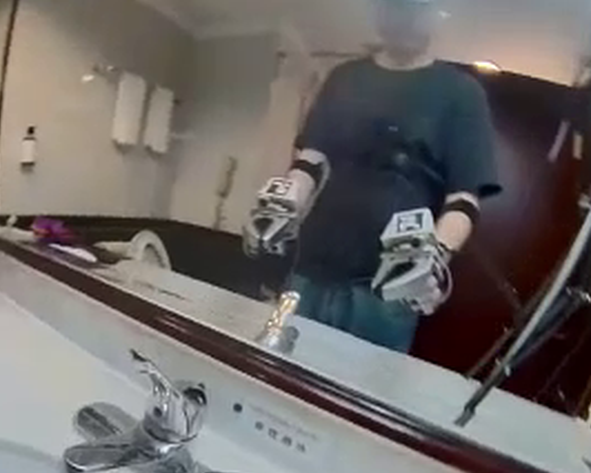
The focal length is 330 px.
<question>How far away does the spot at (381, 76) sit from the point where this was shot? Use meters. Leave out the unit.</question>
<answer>0.898</answer>
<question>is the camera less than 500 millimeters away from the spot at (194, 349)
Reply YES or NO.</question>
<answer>YES.</answer>
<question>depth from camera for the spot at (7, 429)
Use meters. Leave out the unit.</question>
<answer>0.231</answer>
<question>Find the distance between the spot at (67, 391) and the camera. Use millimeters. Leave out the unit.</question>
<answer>332</answer>
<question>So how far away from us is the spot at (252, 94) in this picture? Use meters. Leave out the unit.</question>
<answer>1.902</answer>
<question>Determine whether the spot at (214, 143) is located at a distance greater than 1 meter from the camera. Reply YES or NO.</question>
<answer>YES.</answer>
